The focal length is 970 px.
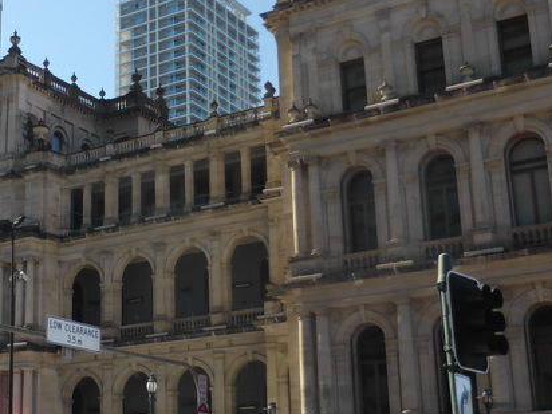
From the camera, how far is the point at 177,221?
43.6 meters

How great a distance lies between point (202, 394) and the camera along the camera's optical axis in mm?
33712

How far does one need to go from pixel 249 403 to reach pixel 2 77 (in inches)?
857

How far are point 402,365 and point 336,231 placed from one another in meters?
5.52

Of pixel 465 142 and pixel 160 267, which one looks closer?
pixel 465 142

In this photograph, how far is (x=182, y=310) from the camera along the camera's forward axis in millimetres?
43803

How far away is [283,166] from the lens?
40066 millimetres

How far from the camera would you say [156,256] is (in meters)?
44.2

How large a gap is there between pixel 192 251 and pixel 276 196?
569 centimetres

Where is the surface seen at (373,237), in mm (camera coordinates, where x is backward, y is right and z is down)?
(-35991, 3468, 1129)

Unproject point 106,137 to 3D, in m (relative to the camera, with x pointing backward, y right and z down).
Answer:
(-55.07, -9.74, -4.02)

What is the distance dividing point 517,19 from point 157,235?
710 inches

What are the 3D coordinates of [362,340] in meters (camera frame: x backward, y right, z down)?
(-35.17, 3.03, 4.79)

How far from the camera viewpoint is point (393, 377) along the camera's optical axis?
33630mm

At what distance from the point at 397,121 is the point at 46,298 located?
1984cm

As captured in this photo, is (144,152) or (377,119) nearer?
(377,119)

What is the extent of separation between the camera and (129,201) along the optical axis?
46917mm

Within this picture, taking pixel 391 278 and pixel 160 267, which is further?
pixel 160 267

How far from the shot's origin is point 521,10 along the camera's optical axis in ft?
117

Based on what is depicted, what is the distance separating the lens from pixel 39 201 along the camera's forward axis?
47017 mm

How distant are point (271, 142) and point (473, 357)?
2876 centimetres
